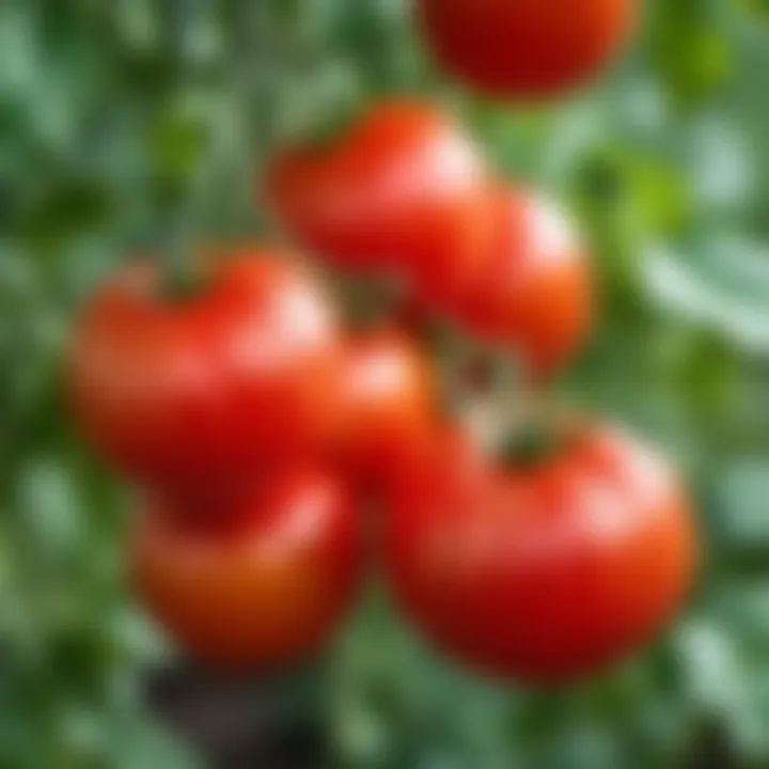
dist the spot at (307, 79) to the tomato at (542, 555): 6 in
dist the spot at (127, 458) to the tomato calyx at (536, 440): 4 in
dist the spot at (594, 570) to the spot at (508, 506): 1 in
